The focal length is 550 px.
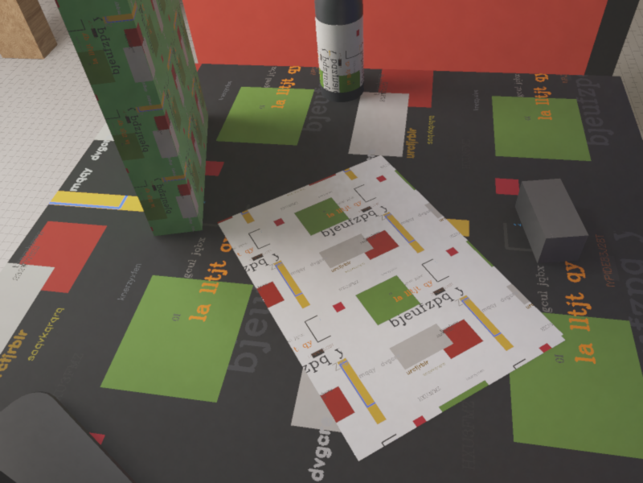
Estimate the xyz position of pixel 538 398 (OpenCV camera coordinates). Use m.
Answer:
(0.174, 0.126, 0.444)

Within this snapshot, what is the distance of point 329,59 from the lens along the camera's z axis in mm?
700

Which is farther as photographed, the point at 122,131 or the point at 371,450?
the point at 122,131

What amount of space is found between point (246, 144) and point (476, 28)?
479 mm

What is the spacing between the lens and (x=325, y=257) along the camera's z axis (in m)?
0.56

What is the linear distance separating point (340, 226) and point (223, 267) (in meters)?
0.13

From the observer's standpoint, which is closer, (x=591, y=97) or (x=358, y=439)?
(x=358, y=439)

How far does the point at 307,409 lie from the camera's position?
451 mm

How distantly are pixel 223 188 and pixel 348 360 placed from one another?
0.27m

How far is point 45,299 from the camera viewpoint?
54.6 centimetres

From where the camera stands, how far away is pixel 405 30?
0.94 meters

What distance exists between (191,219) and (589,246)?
40.3 centimetres

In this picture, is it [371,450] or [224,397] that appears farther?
[224,397]

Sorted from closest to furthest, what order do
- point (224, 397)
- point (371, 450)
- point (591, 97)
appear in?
point (371, 450), point (224, 397), point (591, 97)

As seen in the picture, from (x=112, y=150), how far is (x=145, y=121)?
0.783 feet

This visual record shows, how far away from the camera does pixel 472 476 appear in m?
0.41

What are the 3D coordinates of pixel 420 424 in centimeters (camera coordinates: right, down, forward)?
(7.8, 14.4, 43.6)

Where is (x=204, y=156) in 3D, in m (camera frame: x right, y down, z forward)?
(-0.141, -0.102, 0.669)

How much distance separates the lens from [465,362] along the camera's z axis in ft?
1.54

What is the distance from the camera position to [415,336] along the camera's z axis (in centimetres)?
49.0

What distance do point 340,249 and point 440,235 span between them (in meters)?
0.10

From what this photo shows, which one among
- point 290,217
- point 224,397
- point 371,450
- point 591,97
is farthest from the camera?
point 591,97

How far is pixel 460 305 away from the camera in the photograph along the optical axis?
0.51 metres
